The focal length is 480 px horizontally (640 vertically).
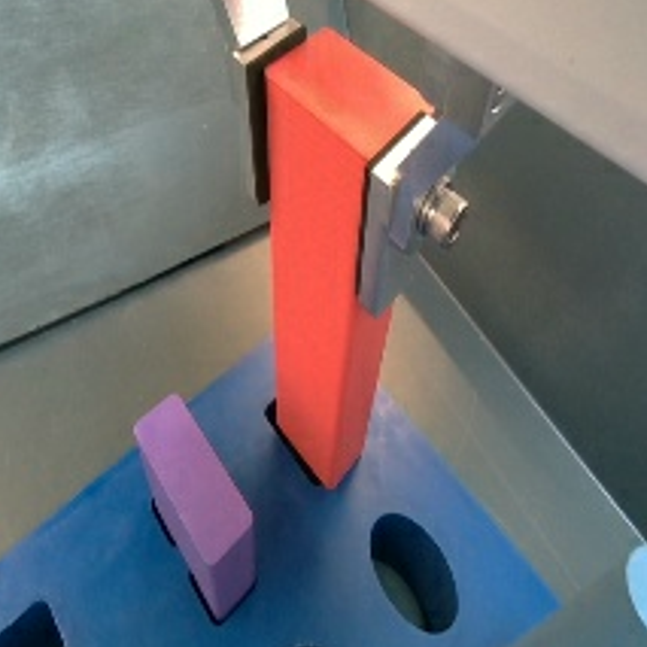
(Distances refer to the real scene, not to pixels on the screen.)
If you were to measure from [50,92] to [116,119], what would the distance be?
4.3 centimetres

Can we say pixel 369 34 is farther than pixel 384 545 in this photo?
Yes

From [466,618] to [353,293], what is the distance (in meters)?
0.14

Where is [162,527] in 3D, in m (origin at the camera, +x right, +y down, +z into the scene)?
(-0.074, 0.071, 0.216)

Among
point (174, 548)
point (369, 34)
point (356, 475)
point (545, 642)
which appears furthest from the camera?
point (369, 34)

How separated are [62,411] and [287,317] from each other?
0.612 feet

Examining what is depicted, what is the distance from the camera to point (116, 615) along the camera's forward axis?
19.4cm

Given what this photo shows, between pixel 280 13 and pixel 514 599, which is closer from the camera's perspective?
pixel 280 13

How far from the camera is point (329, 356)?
0.568ft

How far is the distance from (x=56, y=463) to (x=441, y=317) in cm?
27.1

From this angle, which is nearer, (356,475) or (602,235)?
(356,475)

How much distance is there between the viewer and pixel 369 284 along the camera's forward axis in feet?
0.45

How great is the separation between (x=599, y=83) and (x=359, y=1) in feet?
1.24

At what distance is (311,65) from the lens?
131 millimetres

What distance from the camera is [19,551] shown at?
0.20 meters

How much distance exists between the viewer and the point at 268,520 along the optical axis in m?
0.22

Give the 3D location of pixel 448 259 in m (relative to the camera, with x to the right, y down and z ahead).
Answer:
(0.097, -0.038, 0.375)

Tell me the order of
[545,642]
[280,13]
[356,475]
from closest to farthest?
[280,13]
[545,642]
[356,475]

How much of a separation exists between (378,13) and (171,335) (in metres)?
0.25

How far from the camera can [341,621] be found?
205mm

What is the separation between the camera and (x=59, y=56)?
309mm

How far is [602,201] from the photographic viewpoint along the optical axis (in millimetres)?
283

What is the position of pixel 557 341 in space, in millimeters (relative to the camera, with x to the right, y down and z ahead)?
(154, 9, 318)
